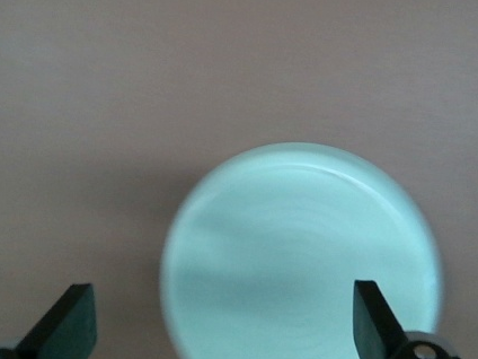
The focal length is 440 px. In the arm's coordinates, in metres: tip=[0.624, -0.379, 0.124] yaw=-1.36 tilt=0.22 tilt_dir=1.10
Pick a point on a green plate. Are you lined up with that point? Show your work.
Green plate: at (301, 262)
Where the gripper would land: (270, 230)
Offset right in the picture ≈ 0.019 m
Offset up in the picture ≈ -0.020 m
Picture right, in the arm's axes = (cos(yaw), sin(yaw)) = (cos(-1.36), sin(-1.36)) = (0.209, -0.978)
Picture up, in the arm's axes = (-sin(yaw), cos(yaw)) = (0.978, 0.209)
Move = offset right × picture right + offset up × picture up = 0.019 × (0.209, -0.978) + (-0.020) × (0.978, 0.209) = (-0.016, -0.023) m
New position = tip + move = (0.624, -0.379) + (-0.016, -0.023) = (0.608, -0.402) m
Distance to move = √((-0.016)² + (-0.023)²) = 0.028 m
Lined up (within 0.02 m)? 0.028 ≥ 0.02, so no
